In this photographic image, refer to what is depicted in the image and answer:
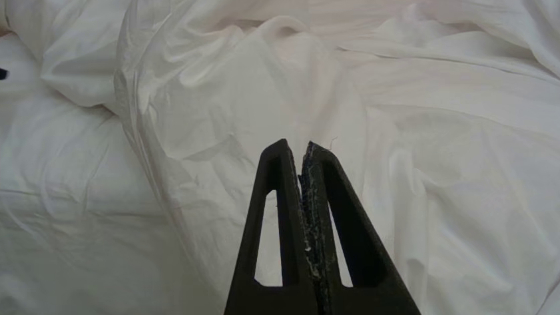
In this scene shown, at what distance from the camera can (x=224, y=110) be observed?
11.10 inches

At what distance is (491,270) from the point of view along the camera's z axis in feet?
0.98

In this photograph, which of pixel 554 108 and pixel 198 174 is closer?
pixel 198 174

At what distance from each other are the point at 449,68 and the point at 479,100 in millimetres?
87

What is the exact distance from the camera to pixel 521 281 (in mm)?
309

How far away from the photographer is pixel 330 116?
0.32 meters

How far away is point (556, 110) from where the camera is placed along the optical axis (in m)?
0.43

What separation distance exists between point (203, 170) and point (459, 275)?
0.18 m

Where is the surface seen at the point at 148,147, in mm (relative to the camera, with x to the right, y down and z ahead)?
(-91, -7, 293)

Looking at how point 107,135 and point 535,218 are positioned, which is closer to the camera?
point 535,218

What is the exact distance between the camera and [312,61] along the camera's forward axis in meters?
0.33

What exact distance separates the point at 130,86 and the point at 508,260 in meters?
0.30

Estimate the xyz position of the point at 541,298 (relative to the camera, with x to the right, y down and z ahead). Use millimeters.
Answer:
(199, 107, 326)

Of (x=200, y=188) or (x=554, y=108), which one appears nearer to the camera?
(x=200, y=188)

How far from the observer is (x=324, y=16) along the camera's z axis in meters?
0.77

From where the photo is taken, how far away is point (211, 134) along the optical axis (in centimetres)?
28.0

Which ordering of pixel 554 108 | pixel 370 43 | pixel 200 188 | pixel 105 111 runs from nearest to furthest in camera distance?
1. pixel 200 188
2. pixel 554 108
3. pixel 105 111
4. pixel 370 43

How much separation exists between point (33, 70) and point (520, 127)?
612 mm

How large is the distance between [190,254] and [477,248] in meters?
0.20

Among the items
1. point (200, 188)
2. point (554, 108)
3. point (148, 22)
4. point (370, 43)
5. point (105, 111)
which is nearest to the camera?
point (200, 188)

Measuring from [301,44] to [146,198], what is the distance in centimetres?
20.9

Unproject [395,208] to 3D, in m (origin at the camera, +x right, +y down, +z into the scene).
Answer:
(0.081, 0.036, 0.306)

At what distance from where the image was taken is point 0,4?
0.73 meters
